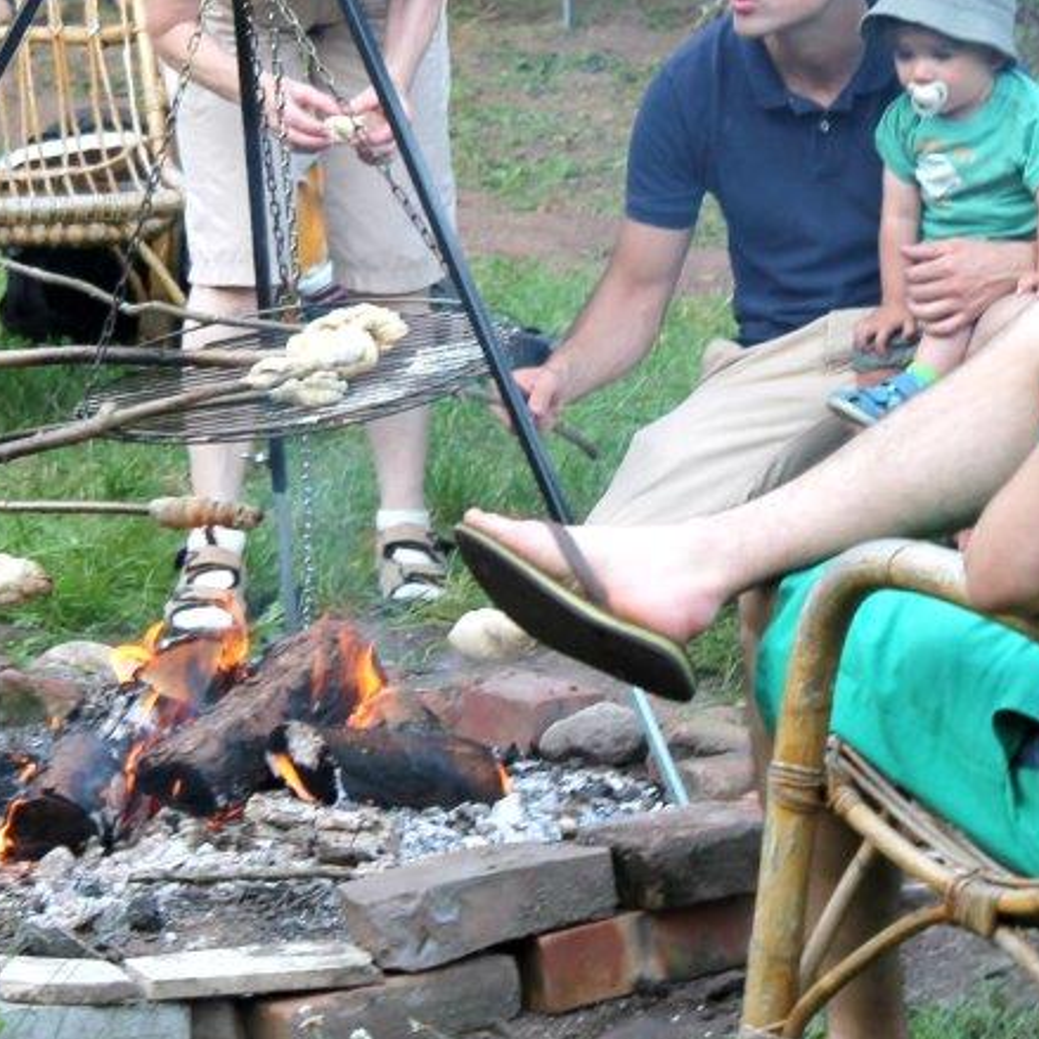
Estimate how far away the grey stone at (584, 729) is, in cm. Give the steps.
Edge pixels: (535, 748), (646, 748)
Real span ≈ 15.9 cm
Apparent span = 646 - 535 = 111 px
Focal length ≈ 3260 px
Depth = focal length · real span / apparent span = 3260 · 15.9 / 111 = 467.0 cm
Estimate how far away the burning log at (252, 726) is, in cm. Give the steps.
Edge pixels: (146, 806), (375, 649)
Real span ≈ 38.2 cm
Apparent span = √((375 - 146)² + (806 - 649)²) = 278 px
Depth = focal length · real span / apparent span = 3260 · 38.2 / 278 = 448.0 cm
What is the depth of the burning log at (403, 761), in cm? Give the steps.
Edge pixels: (270, 765), (506, 767)
Real span ≈ 32.3 cm
Apparent span = √((506 - 270)² + (767 - 765)²) = 236 px
Depth = focal length · real span / apparent span = 3260 · 32.3 / 236 = 446.2 cm
